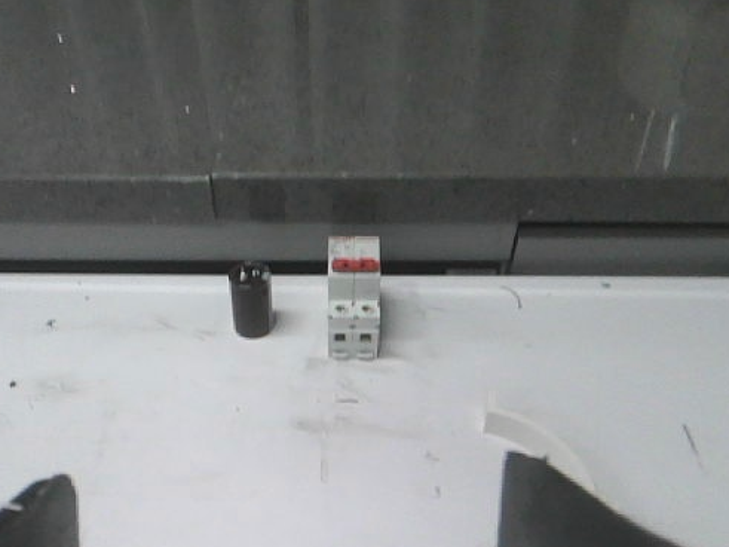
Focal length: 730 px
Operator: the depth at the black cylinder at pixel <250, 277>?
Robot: The camera is 50.4 centimetres from the black cylinder at pixel <250, 277>.
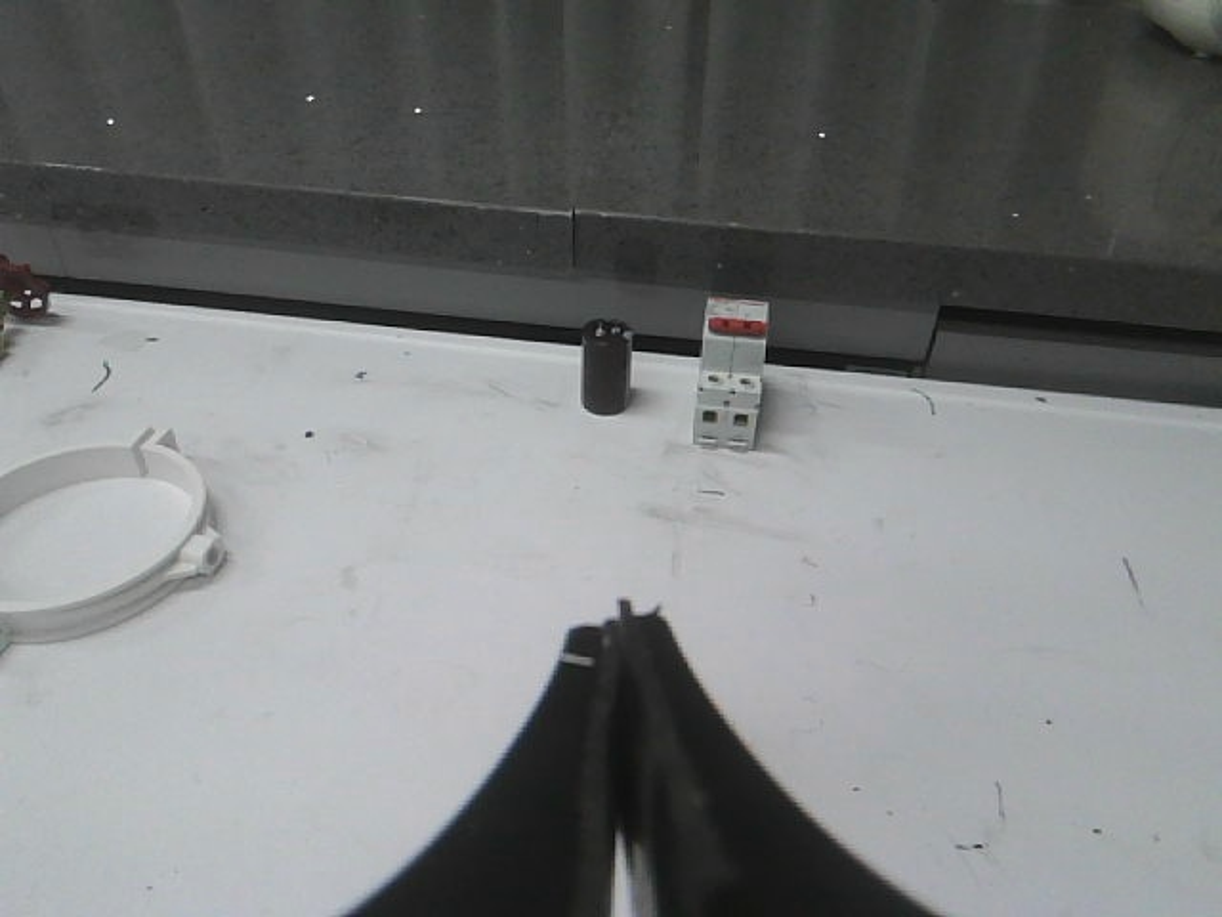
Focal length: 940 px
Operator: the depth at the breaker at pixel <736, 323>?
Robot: The camera is 50.9 centimetres from the breaker at pixel <736, 323>.
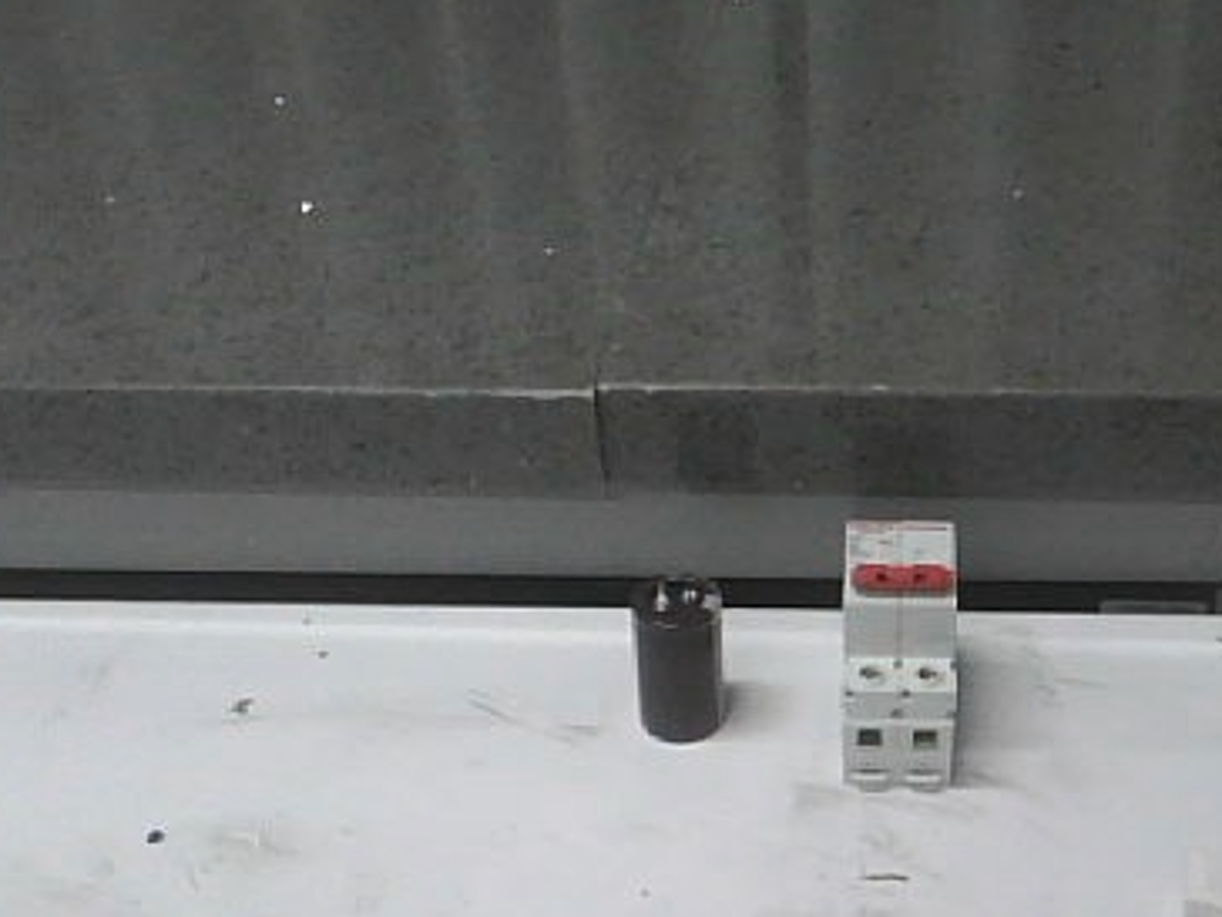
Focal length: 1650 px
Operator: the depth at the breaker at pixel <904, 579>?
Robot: The camera is 50.5 centimetres from the breaker at pixel <904, 579>.
